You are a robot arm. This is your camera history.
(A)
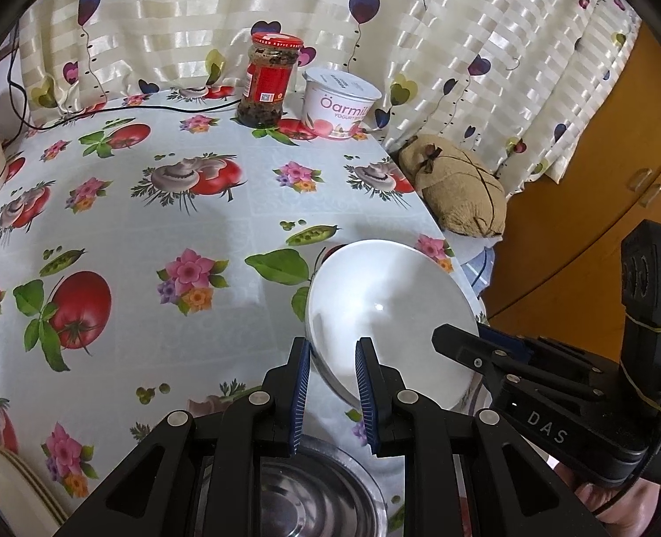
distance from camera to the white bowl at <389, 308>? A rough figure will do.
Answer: 18 centimetres.
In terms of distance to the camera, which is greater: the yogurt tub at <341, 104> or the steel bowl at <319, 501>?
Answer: The yogurt tub.
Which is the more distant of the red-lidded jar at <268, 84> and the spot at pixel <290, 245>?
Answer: The red-lidded jar at <268, 84>.
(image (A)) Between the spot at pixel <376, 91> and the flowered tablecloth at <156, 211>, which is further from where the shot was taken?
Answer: The spot at pixel <376, 91>.
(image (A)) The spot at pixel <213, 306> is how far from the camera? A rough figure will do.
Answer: 18 centimetres.
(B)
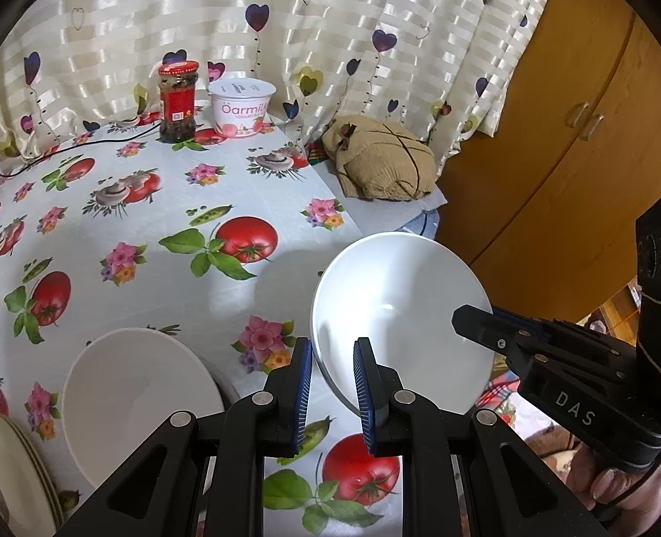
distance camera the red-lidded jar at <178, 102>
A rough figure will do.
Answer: 30 centimetres.
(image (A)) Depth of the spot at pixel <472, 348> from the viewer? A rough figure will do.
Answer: 13 centimetres.
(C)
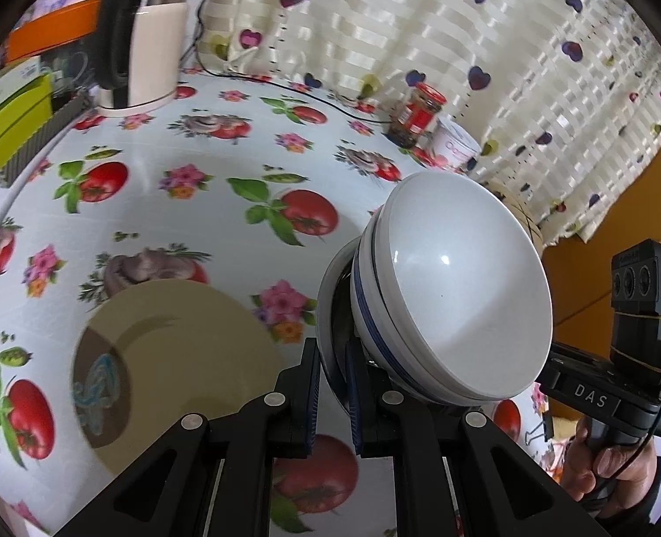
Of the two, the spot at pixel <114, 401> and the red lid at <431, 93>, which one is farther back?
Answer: The red lid at <431, 93>.
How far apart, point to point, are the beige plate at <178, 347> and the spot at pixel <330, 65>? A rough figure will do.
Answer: 56 centimetres.
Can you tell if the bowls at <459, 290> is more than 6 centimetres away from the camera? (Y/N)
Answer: Y.
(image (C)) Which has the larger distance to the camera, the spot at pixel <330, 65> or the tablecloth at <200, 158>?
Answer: The spot at pixel <330, 65>.
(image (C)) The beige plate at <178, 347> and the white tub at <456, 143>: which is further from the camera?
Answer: The white tub.
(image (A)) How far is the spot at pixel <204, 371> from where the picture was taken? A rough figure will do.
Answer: 16 centimetres.
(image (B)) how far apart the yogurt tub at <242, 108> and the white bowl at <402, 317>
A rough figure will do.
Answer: 38 centimetres.
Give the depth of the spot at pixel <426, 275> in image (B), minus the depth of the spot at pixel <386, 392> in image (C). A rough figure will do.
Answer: 9 centimetres.
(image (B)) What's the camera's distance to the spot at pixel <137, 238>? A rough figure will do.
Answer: 24 centimetres.
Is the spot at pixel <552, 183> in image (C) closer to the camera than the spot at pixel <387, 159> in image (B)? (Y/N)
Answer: N.
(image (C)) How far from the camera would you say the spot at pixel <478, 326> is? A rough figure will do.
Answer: 13 centimetres.
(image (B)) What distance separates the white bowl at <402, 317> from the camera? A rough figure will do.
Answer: 18 centimetres.
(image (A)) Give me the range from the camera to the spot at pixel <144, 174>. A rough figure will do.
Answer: 23 centimetres.
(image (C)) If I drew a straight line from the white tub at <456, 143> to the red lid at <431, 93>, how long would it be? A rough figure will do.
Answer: 12 centimetres.
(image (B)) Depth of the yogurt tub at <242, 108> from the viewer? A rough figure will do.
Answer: 35 centimetres.
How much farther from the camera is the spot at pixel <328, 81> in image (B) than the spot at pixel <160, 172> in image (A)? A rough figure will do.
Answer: 27 centimetres.
